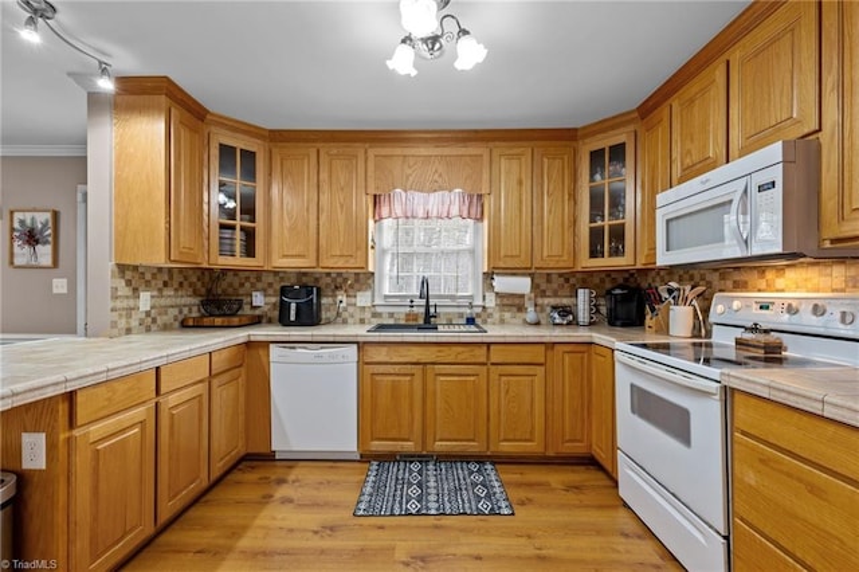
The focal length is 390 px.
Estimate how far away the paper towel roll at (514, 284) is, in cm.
296.1
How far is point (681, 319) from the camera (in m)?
2.26
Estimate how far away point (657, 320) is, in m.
2.47
